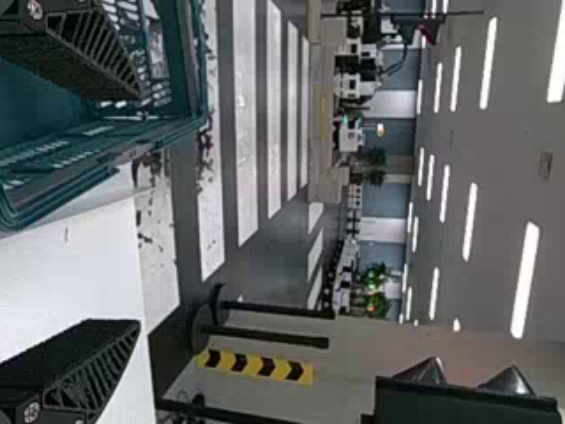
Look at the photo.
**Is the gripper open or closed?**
Open

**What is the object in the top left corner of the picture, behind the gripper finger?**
A teal crate

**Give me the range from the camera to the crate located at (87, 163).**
0.30 meters

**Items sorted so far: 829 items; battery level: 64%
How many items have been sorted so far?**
So far, 829 items have been sorted.

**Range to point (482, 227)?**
5.41 meters

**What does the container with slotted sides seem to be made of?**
Plastic

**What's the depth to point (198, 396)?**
2.63 meters

